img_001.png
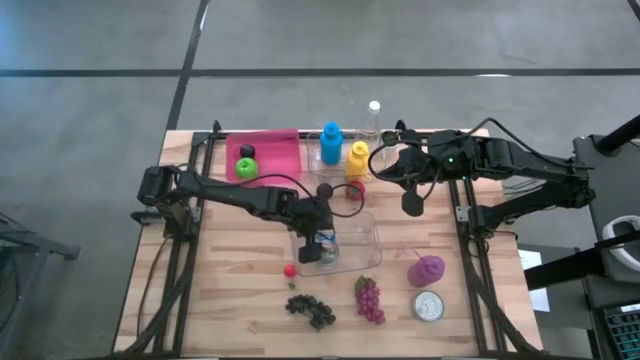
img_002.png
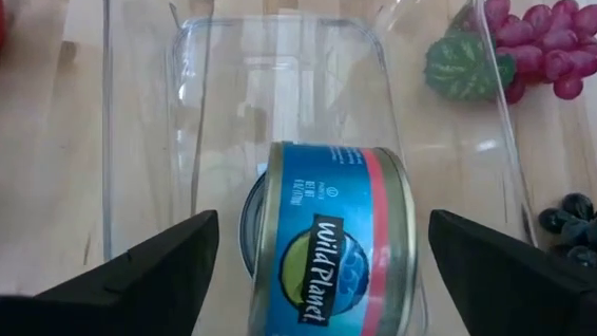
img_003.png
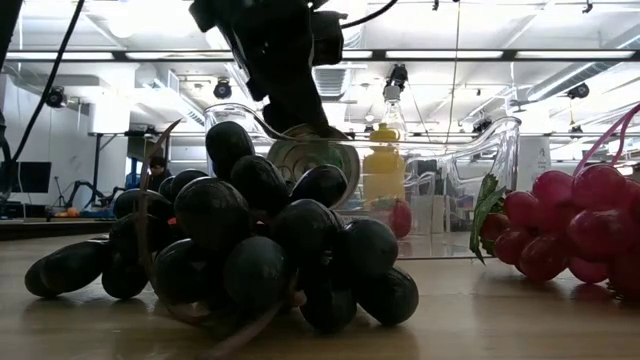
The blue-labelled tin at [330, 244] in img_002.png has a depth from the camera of 4 in.
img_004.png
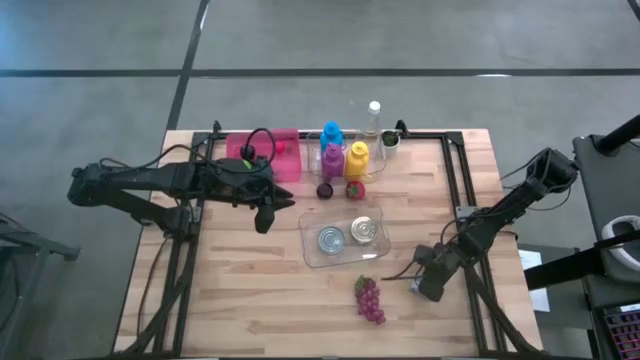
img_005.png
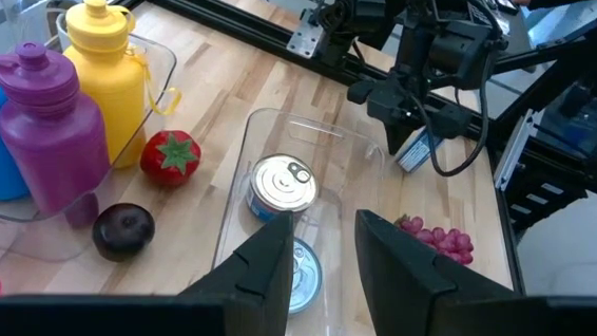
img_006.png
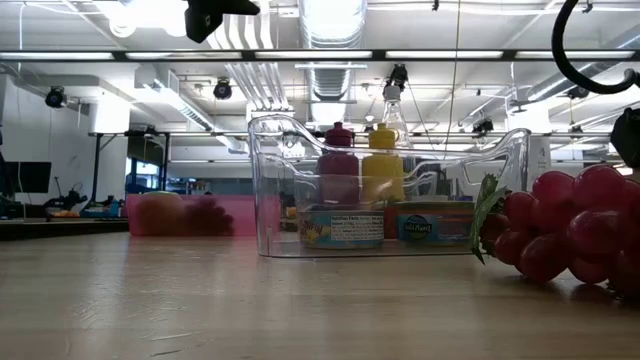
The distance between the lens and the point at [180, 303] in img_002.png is 3 in.
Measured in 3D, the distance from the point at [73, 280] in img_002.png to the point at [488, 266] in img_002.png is 3 in.
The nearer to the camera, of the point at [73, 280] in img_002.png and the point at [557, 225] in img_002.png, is the point at [73, 280] in img_002.png.
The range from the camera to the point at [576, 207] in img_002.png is 9 in.
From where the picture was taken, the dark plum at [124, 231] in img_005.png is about 13 in away.
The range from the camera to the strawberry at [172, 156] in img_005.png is 15 in.
